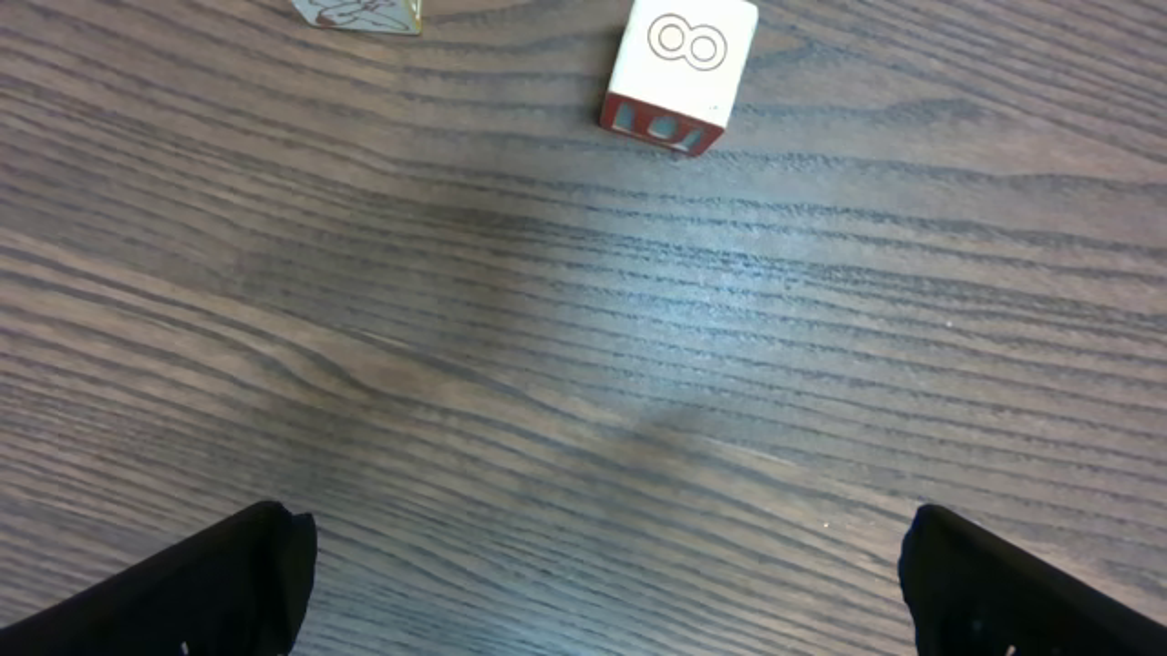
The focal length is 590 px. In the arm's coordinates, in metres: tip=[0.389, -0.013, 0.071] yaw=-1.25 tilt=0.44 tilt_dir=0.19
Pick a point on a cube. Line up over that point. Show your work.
Cube: at (686, 42)
Spot straight below the gripper: (565, 441)
Gap right in the picture ≈ 0.026 m
Gap up in the picture ≈ 0.101 m
Picture right, in the arm's axes = (cos(yaw), sin(yaw)) = (cos(-1.25), sin(-1.25)) = (0.315, -0.949)
Picture up, in the arm's axes = (-sin(yaw), cos(yaw)) = (0.949, 0.315)
Move = gap right · picture right + gap up · picture up = 0.026 · (0.315, -0.949) + 0.101 · (0.949, 0.315) = (0.104, 0.007) m
New position = tip + move = (0.389, -0.013) + (0.104, 0.007) = (0.493, -0.006) m
Distance to move = √(0.104² + 0.007²) = 0.104 m
Lined up before moving (within 0.02 m)? 0.104 ≥ 0.02, so no
